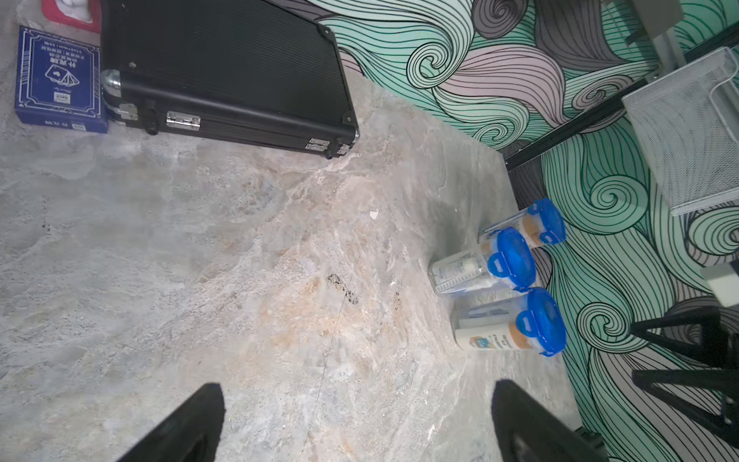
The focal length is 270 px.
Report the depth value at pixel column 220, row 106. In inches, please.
11.8 inches, roughly.
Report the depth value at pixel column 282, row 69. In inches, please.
14.3 inches, roughly.
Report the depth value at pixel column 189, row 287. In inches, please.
10.9 inches, roughly.
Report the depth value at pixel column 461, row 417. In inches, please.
17.0 inches, roughly.
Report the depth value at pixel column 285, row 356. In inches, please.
12.2 inches, roughly.
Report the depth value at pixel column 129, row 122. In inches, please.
11.1 inches, roughly.
